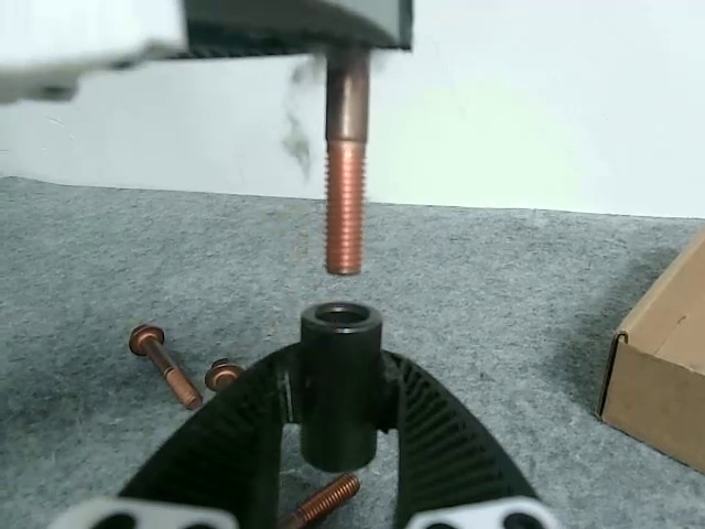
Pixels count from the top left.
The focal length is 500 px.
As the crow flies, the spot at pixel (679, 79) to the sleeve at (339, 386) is 14.1 in.
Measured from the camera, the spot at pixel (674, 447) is 8.1 in away.
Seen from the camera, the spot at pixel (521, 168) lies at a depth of 16.2 in.
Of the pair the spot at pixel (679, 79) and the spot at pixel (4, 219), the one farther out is the spot at pixel (4, 219).
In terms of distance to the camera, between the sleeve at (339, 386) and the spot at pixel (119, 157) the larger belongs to the spot at pixel (119, 157).
